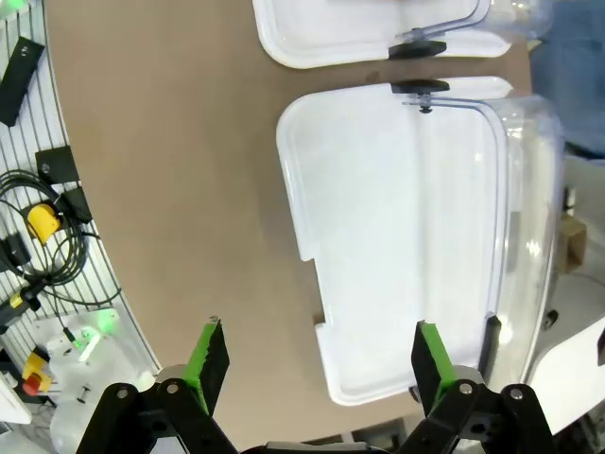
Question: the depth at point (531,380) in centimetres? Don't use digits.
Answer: sixty-four centimetres

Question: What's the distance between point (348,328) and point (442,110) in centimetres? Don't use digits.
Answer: thirty-one centimetres

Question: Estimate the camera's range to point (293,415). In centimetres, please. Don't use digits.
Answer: fifty-three centimetres

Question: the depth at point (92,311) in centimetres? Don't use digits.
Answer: fifty-six centimetres

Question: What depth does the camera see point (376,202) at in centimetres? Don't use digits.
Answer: forty centimetres

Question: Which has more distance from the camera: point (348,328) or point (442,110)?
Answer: point (348,328)

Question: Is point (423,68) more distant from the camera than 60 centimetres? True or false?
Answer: false

